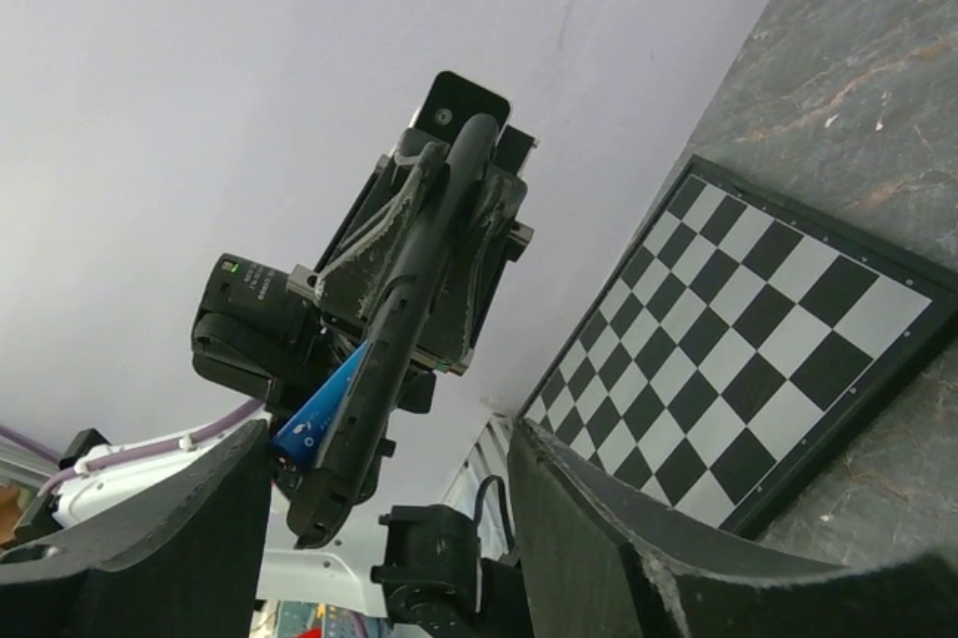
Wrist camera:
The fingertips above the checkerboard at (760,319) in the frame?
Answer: no
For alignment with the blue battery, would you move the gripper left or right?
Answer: left
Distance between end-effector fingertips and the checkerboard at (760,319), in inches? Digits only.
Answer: 13.7
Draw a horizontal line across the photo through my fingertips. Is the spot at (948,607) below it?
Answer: yes
